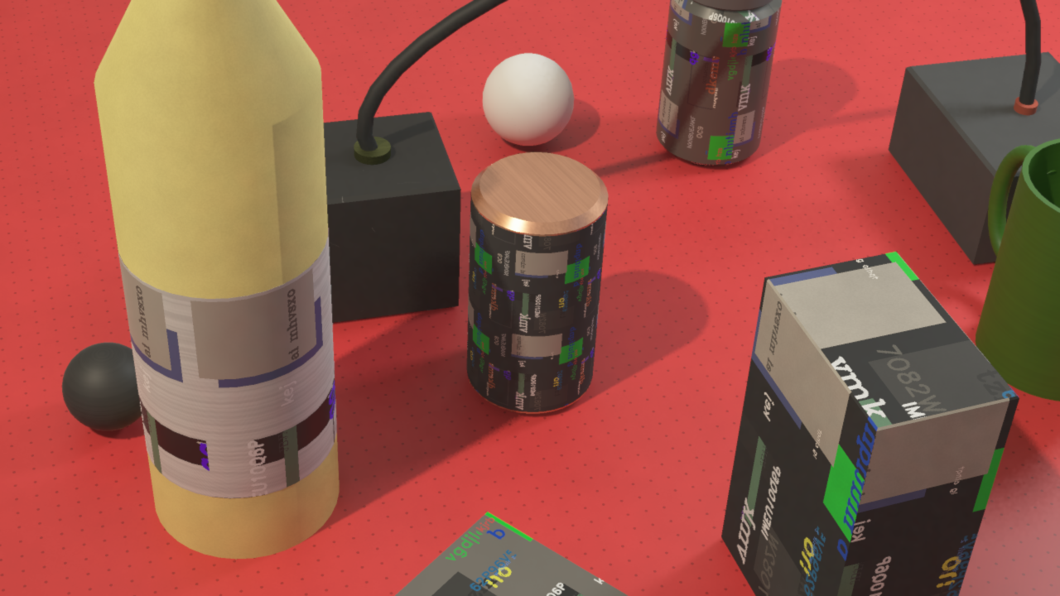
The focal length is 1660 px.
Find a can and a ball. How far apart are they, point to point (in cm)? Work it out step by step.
Can: at (534, 281), depth ≈ 79.1 cm
Ball: at (103, 386), depth ≈ 80.0 cm
Difference across the image ≈ 21.4 cm
Depth difference = 80.0 - 79.1 = 0.9 cm
Straight-line distance = sqrt(difference across the image^2 + depth difference^2) = sqrt(21.4^2 + 0.9^2) = 21.4 cm
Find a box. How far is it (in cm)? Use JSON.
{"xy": [862, 438], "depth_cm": 63.2}
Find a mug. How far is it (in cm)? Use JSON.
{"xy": [1025, 273], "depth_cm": 84.6}
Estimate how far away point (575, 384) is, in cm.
84.5
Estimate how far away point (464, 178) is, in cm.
101.0
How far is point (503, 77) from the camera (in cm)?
100.8
